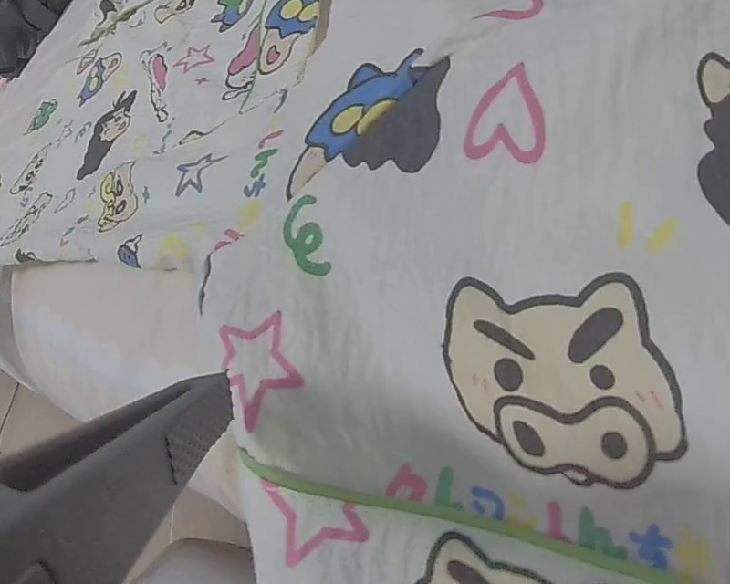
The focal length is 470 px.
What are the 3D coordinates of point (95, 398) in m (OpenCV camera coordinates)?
(-0.135, 0.059, 0.234)

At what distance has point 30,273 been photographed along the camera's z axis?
0.317 metres

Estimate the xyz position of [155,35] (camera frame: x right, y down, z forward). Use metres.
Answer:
(-0.149, -0.163, 0.280)

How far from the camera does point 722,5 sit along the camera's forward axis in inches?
2.57

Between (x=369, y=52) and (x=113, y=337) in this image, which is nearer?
(x=369, y=52)

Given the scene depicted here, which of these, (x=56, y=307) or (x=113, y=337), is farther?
(x=56, y=307)

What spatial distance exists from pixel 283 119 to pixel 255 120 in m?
0.020

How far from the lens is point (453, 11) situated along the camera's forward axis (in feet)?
0.387

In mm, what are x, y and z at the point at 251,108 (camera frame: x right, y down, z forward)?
(-47, -71, 180)

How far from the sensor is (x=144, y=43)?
0.946ft

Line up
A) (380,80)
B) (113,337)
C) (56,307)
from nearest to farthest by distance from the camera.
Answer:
(380,80) < (113,337) < (56,307)

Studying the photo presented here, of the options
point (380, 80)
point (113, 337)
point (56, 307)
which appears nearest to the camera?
point (380, 80)

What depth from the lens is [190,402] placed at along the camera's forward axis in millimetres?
91

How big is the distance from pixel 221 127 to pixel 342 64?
0.232 ft

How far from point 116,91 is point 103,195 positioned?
0.093 meters

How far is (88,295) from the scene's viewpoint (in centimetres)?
24.1

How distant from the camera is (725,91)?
67 mm

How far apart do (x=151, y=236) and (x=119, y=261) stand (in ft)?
0.125

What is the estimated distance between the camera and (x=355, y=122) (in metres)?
0.130

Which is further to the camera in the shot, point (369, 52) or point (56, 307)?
point (56, 307)

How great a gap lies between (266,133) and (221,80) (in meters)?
0.064

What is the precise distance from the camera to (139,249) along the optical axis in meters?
0.200

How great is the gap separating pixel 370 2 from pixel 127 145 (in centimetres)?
17.9
